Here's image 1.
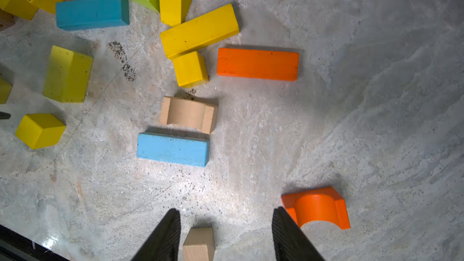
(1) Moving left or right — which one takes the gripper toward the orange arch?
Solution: right
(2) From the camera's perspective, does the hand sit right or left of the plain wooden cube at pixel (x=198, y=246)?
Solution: right
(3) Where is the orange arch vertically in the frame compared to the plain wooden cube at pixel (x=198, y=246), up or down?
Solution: up
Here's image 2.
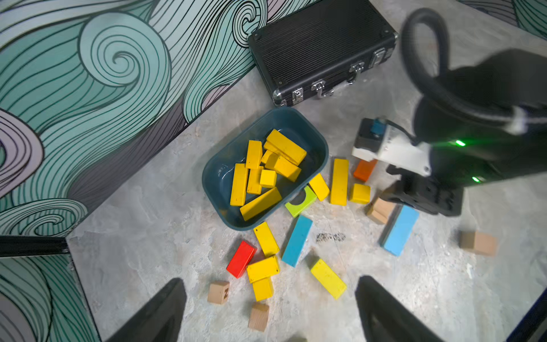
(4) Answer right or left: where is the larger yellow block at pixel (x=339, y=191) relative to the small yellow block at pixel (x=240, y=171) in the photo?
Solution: right
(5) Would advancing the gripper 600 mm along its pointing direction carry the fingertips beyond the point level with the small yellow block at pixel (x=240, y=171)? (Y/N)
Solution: Y
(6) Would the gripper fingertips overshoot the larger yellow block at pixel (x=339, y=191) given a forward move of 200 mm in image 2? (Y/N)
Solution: N
